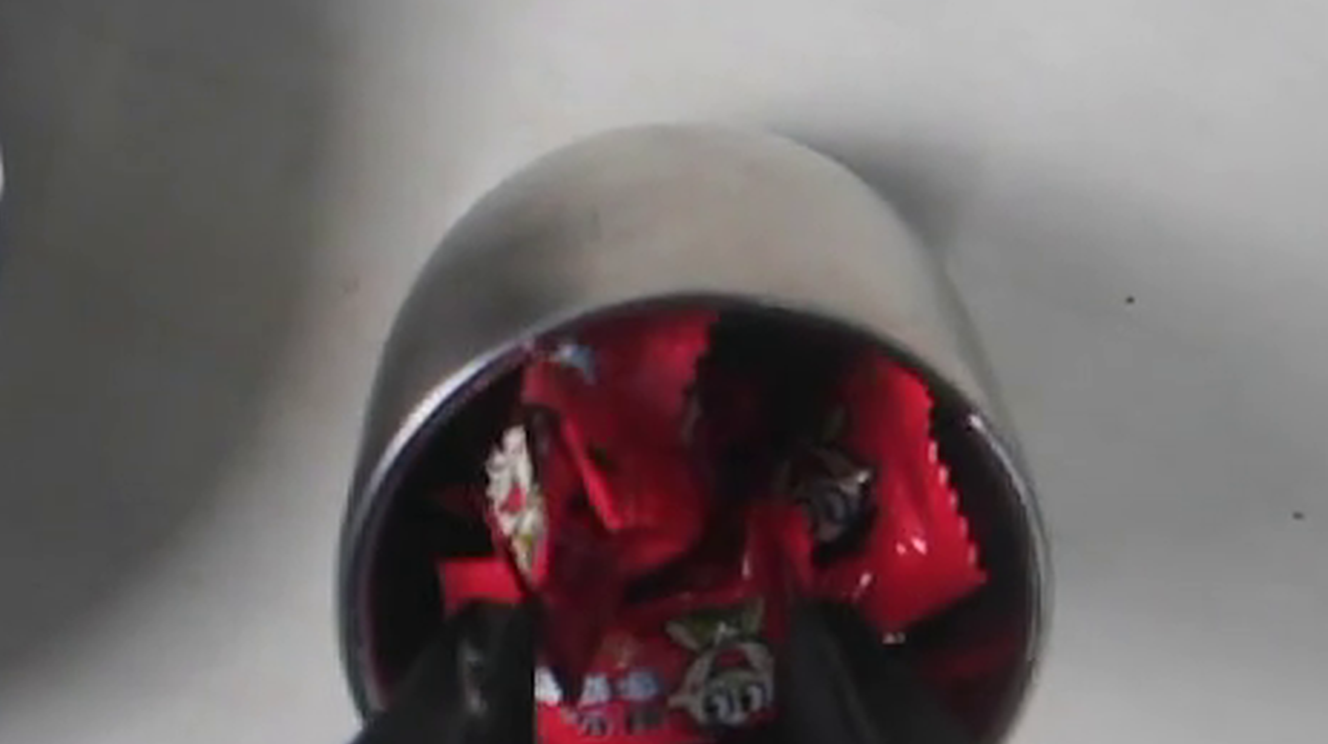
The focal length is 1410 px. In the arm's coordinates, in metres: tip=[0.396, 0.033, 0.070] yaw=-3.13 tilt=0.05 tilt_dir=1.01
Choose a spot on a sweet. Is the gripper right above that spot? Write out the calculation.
Sweet: at (633, 687)
Spot straight below the gripper: (669, 577)
Gap right in the image: about -0.003 m
Gap up in the image: about -0.012 m
Image right, in the arm's axes = (cos(yaw), sin(yaw)) = (cos(-3.13), sin(-3.13)) = (-1.000, -0.012)
Image up, in the arm's axes = (-sin(yaw), cos(yaw)) = (0.012, -1.000)
Move = gap right * image right + gap up * image up = -0.003 * (-1.000, -0.012) + (-0.012) * (0.012, -1.000) = (0.003, 0.012) m
New position = tip + move = (0.396, 0.033) + (0.003, 0.012) = (0.399, 0.045) m
Length of the move = sqrt(0.003^2 + 0.012^2) = 0.012 m
Lined up (within 0.02 m)? 0.012 < 0.02, so yes
